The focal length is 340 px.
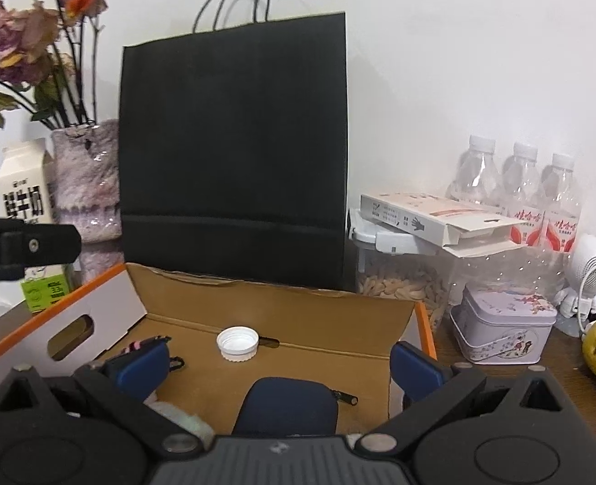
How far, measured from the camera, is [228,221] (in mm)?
331

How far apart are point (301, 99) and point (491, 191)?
249 mm

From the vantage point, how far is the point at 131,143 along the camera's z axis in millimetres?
328

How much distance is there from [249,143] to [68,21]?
240mm

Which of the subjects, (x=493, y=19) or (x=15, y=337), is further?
(x=493, y=19)

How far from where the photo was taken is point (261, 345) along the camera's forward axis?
337 millimetres

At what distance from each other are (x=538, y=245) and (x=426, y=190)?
15.9 cm

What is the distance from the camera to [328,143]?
11.16 inches

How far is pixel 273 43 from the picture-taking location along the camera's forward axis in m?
0.270

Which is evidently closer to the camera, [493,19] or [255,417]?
[255,417]

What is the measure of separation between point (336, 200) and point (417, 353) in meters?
0.201

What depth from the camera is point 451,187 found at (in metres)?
0.383

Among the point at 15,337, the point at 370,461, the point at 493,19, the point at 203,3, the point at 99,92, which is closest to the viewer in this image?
the point at 370,461

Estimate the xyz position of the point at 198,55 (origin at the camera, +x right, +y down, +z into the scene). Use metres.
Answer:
(-0.095, -0.187, 0.290)

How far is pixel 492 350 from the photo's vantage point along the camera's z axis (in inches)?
11.47

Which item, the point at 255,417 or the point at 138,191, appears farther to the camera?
the point at 138,191

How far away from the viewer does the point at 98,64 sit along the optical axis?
1.356ft

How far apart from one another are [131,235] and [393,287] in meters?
0.293

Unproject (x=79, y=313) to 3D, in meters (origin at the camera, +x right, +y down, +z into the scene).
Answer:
(-0.216, 0.067, 0.280)

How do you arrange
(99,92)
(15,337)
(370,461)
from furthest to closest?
(99,92) > (15,337) > (370,461)

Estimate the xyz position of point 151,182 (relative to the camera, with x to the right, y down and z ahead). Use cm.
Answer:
(-15.6, -6.6, 33.7)

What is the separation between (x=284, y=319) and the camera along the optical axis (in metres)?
0.329

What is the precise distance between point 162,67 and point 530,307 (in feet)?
1.496
